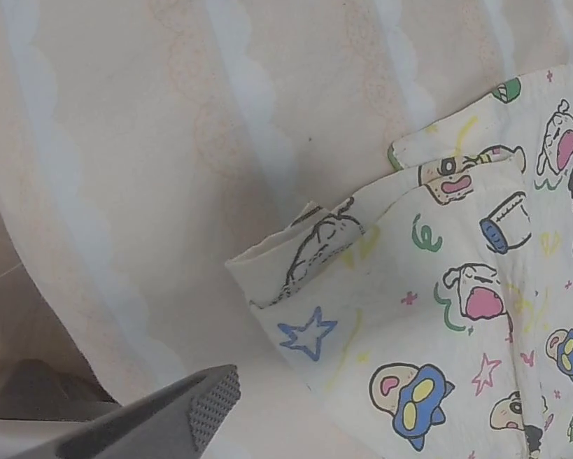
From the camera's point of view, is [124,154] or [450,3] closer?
[124,154]

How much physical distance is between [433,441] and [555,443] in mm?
166

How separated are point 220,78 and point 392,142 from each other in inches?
3.22

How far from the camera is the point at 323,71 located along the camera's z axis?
0.150 m

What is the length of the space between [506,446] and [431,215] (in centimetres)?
20.1

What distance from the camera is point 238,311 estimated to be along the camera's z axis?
15.5cm

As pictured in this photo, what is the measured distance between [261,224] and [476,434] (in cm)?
19.8

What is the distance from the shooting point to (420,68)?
0.162 m

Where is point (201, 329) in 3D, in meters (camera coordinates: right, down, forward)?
(-0.036, 0.040, 0.152)

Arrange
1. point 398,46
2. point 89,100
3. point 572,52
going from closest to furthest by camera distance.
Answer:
point 89,100 → point 398,46 → point 572,52

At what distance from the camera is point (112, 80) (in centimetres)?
13.1

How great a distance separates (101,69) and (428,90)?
0.146 meters

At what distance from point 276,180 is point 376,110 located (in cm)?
5.7

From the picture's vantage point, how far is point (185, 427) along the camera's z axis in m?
0.079

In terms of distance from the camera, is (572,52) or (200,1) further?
(572,52)

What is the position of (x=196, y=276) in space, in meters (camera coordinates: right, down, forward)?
(-0.036, 0.018, 0.149)

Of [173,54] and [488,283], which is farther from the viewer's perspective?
[488,283]

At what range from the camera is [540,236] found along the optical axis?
19.6cm

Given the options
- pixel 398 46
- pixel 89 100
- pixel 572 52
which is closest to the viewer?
pixel 89 100

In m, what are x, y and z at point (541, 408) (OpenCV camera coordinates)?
(0.180, 0.143, 0.214)

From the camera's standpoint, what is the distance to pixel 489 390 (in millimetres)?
196

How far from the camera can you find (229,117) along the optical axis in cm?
14.3

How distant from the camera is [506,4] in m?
0.170
